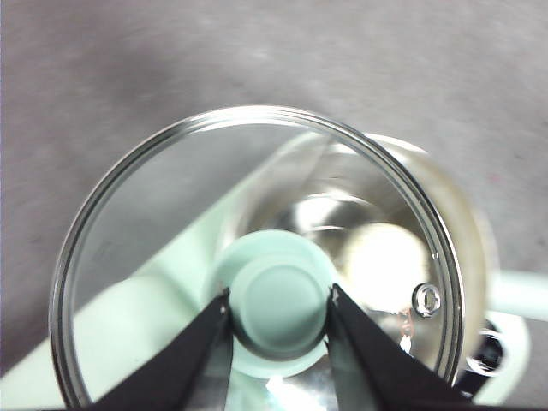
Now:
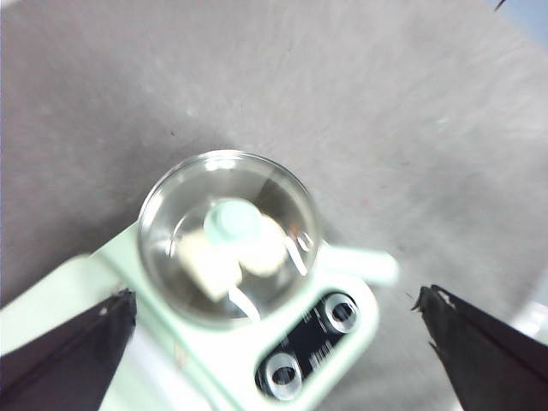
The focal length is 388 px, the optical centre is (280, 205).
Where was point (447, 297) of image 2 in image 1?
on the gripper
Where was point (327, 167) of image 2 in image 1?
[444, 130]
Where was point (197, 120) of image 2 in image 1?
[269, 65]
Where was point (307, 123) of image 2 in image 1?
[416, 68]
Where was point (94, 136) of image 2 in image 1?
[136, 91]
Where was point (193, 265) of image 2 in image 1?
hidden
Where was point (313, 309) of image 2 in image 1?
hidden
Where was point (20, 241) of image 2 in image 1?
[51, 237]
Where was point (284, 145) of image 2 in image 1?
[386, 99]
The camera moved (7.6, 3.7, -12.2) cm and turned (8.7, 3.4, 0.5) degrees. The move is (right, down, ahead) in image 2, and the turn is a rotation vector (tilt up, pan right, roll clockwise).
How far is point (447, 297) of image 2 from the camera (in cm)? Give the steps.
Same point in image 1: it moves with the camera, so can't triangulate
Depth ≈ 10.6 cm
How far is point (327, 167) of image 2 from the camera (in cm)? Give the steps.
Same point in image 1: (444, 130)
Lens distortion: small
Without the rotation = (444, 130) rotated by (-8.7, -3.4, -0.5) degrees = (415, 190)
Disparity in x = 415 - 327 = 88 px
Pixels from centre = 415 - 280 = 135 px
Depth = (focal length * move right - pixels from centre * move ahead) / disparity = (388 * 7.6 - 135 * (-12.2)) / 88 = (2948.8 - (-1647)) / 88 = 4595.8 / 88 = 52.2 cm
